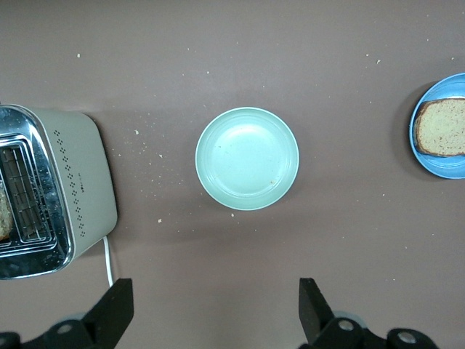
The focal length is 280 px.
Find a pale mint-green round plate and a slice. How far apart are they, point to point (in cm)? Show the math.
Pale mint-green round plate: at (248, 150), depth ≈ 55.6 cm
Slice: at (439, 123), depth ≈ 52.7 cm
Offset in the image plane ≈ 36.5 cm
Depth offset = 55.6 - 52.7 = 2.9 cm
Distance = sqrt(offset in the image plane^2 + depth offset^2) = sqrt(36.5^2 + 2.9^2) = 36.6 cm
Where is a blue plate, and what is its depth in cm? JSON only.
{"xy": [447, 167], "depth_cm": 55.1}
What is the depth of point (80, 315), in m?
0.620
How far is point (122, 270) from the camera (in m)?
0.603
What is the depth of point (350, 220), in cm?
58.2
